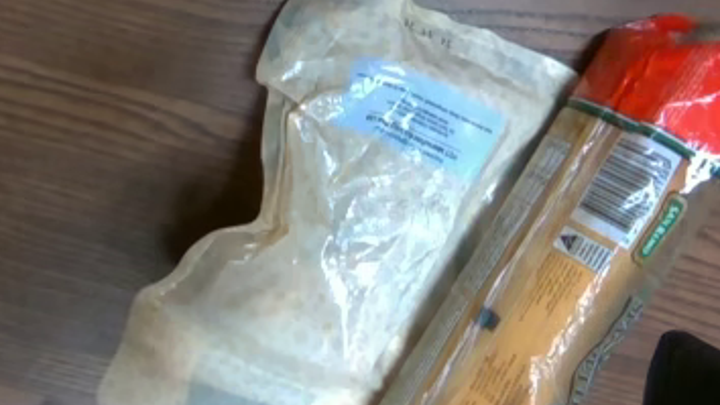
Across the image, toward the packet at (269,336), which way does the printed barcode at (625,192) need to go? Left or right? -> left
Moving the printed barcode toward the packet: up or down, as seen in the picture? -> down
